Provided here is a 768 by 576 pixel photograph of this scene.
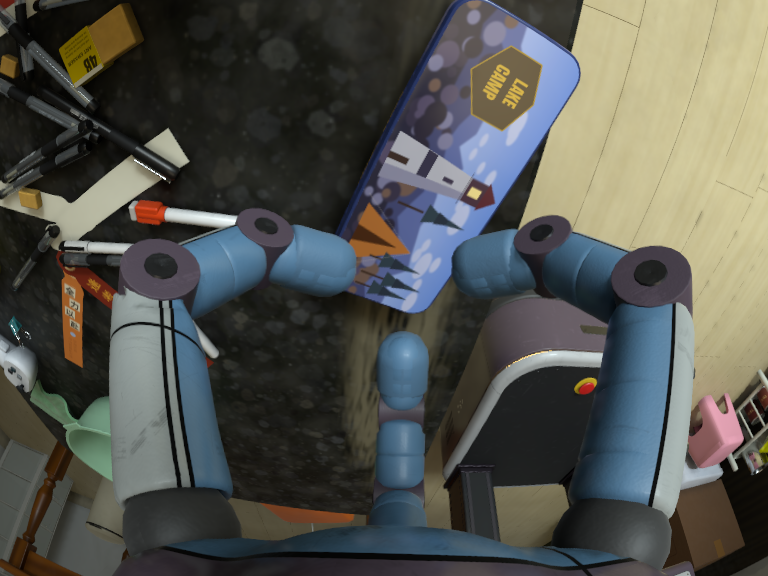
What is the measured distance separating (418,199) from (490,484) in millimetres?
836

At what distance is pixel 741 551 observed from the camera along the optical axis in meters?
1.07

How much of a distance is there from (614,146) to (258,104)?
2.246ft

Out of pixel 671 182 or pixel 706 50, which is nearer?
pixel 706 50

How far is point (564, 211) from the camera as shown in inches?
29.07

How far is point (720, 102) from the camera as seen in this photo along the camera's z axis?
55.2cm

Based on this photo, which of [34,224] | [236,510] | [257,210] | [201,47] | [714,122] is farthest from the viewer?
[236,510]

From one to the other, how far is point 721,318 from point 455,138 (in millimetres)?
1242

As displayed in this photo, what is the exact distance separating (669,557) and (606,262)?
6.198ft

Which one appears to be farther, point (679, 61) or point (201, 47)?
point (679, 61)

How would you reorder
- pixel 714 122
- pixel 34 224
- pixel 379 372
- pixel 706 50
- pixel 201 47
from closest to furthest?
pixel 379 372 → pixel 201 47 → pixel 34 224 → pixel 706 50 → pixel 714 122

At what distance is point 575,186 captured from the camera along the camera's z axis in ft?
2.31

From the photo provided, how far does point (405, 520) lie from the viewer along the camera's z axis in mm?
107

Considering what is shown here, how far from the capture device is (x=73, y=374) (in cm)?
41.9

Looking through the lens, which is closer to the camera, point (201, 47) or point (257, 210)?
point (257, 210)

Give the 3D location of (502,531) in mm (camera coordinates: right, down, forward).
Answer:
(709, 1457, 2014)

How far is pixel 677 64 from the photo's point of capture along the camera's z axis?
524 millimetres

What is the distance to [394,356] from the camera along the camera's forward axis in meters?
0.13

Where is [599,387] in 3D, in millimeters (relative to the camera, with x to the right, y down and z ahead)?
(38, 17, 62)

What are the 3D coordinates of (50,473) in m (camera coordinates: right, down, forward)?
(-1.019, 0.567, 0.826)

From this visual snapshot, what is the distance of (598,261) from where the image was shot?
0.08 m

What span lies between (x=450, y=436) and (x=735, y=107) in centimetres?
101.2

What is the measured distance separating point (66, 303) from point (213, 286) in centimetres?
39.9
